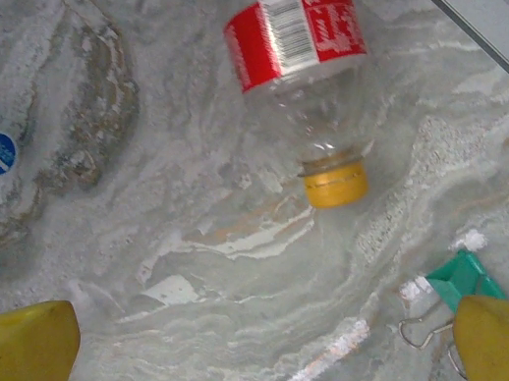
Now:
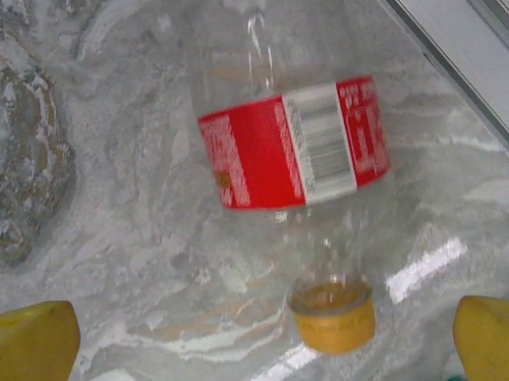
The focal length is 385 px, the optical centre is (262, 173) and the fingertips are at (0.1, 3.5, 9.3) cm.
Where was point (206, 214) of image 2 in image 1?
[247, 127]
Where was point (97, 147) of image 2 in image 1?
[157, 81]
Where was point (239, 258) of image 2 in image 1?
[275, 162]
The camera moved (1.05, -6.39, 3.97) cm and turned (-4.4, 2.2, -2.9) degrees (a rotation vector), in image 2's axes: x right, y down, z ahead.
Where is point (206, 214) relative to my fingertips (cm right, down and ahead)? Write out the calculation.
In image 1: (247, 127)
Lens distortion: small
Without the rotation = (247, 127) rotated by (4.4, -2.2, 2.9) degrees = (235, 95)
Disparity in y = 95 - 214 = -119 px
Pixels from centre = 95 - 173 = -78 px
Depth = (focal length * move down - pixels from centre * move ahead) / disparity = (385 * (-6.39) - (-78) * 3.97) / (-119) = (-2460.15 - (-309.66)) / (-119) = -2150.49 / (-119) = 18.1 cm
Right of the camera = (x - centre x) * depth / focal length = (206 - 262) * 18.1 / 385 = -2.6 cm
Down from the camera = (y - centre y) * depth / focal length = (214 - 173) * 18.1 / 385 = 1.9 cm
Offset = (right, down, depth) - fingertips = (-2.6, 1.9, 18.1) - (0.1, 3.5, 9.3) = (-2.7, -1.6, 8.8) cm
Would closing now pinch that exact spot? no
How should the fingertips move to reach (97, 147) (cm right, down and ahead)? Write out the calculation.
In image 1: (157, 81)
Lens distortion: small
Without the rotation = (157, 81) rotated by (4.4, -2.2, 2.9) degrees = (144, 42)
Disparity in y = 42 - 147 = -105 px
Pixels from centre = 42 - 173 = -131 px
Depth = (focal length * move down - pixels from centre * move ahead) / disparity = (385 * (-6.39) - (-131) * 3.97) / (-105) = (-2460.15 - (-520.07)) / (-105) = -1940.08 / (-105) = 18.5 cm
Right of the camera = (x - centre x) * depth / focal length = (97 - 262) * 18.5 / 385 = -7.9 cm
Down from the camera = (y - centre y) * depth / focal length = (147 - 173) * 18.5 / 385 = -1.2 cm
Offset = (right, down, depth) - fingertips = (-7.9, -1.2, 18.5) - (0.1, 3.5, 9.3) = (-8.0, -4.7, 9.2) cm
Would closing now pinch that exact spot? no
